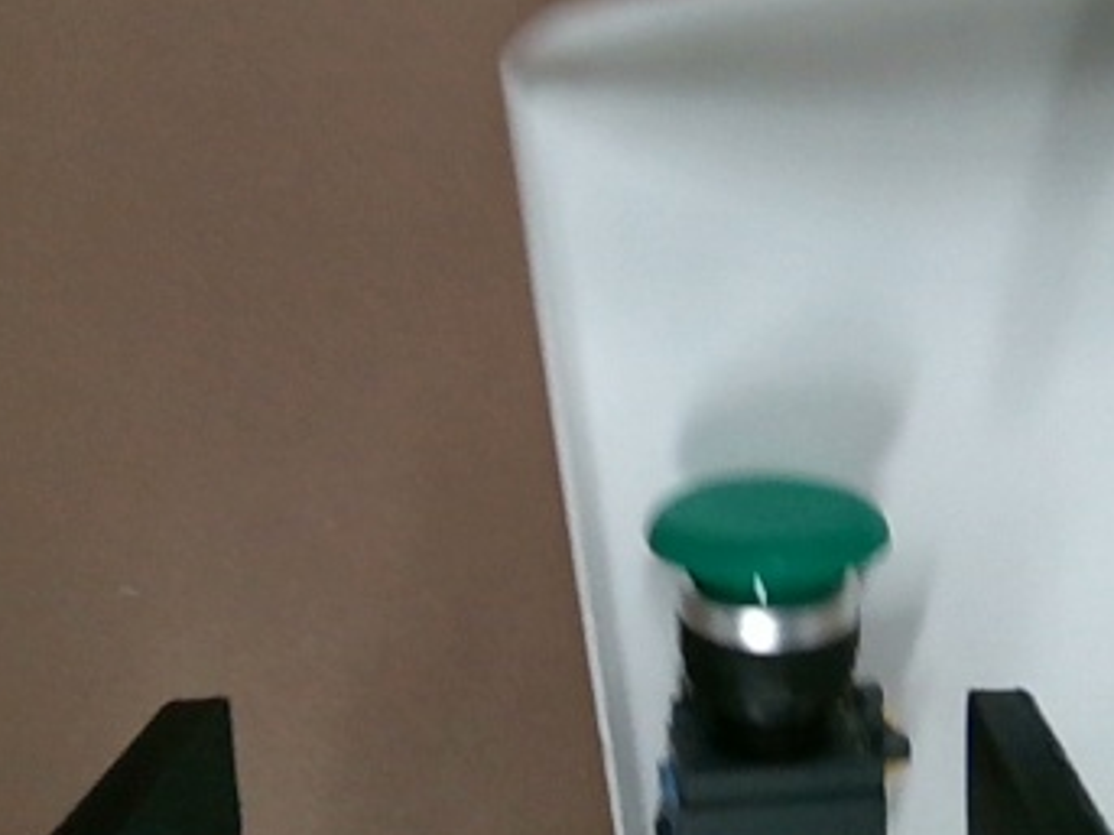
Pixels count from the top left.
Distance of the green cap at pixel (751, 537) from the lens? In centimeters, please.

Approximately 25.0 centimeters.

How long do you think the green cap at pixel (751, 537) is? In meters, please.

0.047 meters.

